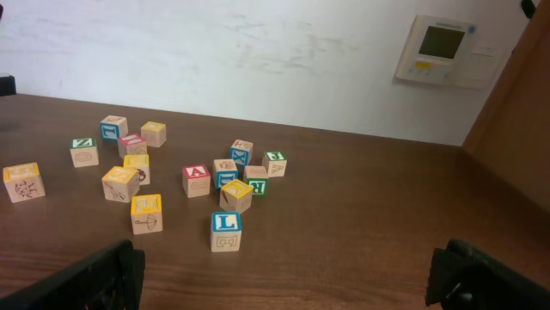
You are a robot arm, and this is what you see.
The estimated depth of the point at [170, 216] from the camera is 34 centimeters.
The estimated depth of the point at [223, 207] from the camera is 36 centimeters.
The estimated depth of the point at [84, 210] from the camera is 32 centimeters.
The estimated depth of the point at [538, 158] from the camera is 53 centimeters.
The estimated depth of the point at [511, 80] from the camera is 61 centimeters.
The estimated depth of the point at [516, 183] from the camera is 57 centimeters.
